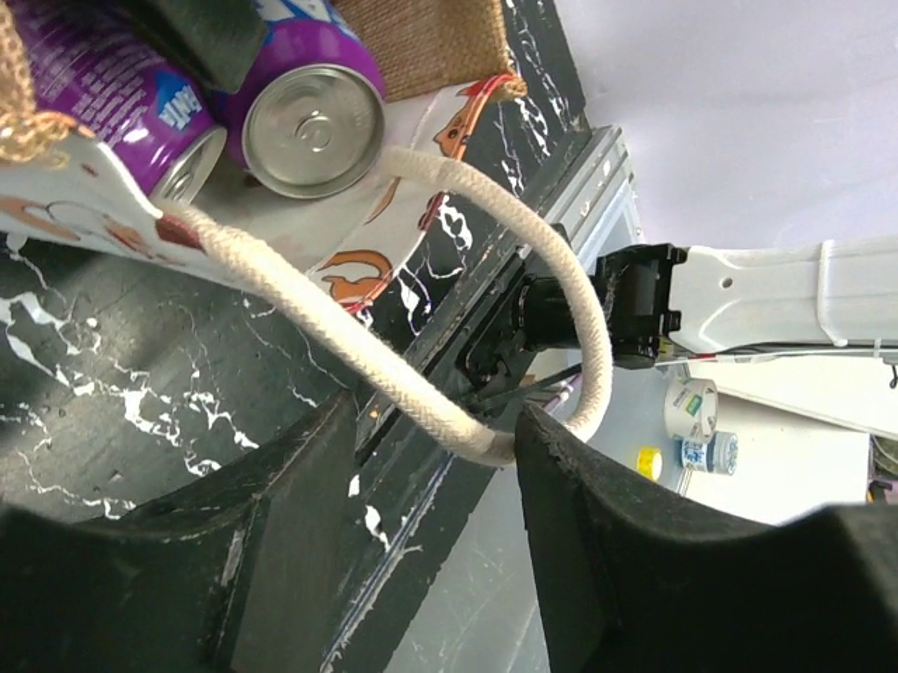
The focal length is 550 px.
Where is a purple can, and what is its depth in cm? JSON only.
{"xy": [303, 118], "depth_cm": 19.1}
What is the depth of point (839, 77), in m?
0.494
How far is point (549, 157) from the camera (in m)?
0.525
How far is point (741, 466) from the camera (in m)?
2.351
